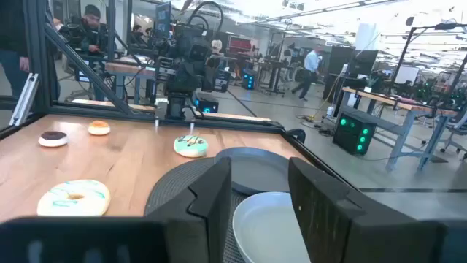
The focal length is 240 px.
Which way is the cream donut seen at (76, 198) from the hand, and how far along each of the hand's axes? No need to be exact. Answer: Left 9 inches, down 6 inches, forward 7 inches.
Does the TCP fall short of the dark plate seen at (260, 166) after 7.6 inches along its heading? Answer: Yes.
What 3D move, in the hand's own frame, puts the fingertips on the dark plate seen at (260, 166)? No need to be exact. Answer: Right 2 inches, down 9 inches, forward 15 inches.
